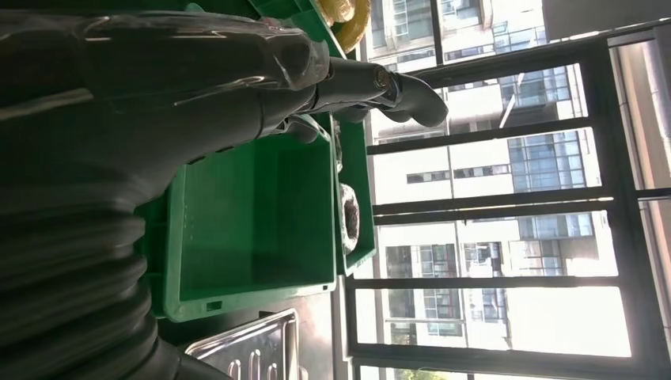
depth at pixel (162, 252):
25.4 cm
